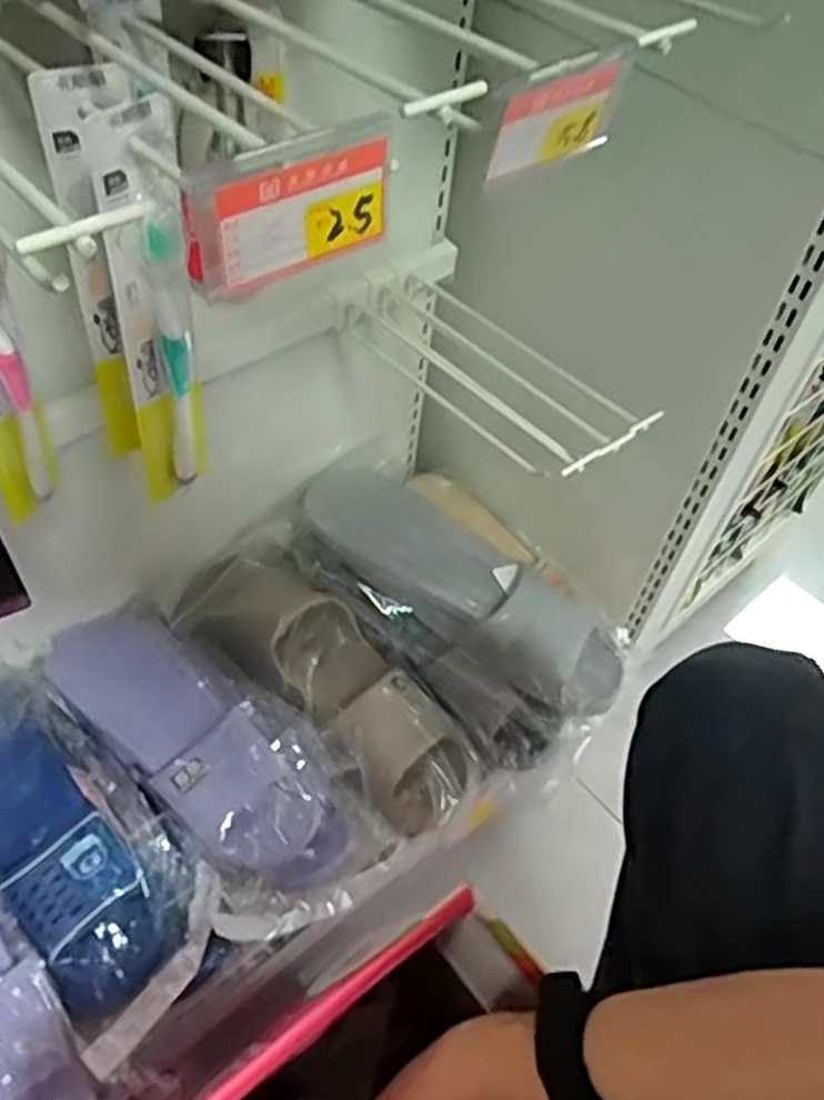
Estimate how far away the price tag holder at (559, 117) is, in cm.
37.1
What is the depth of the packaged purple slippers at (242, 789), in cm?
82.8
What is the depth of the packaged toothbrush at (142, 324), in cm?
45.0
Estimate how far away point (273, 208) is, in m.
0.297
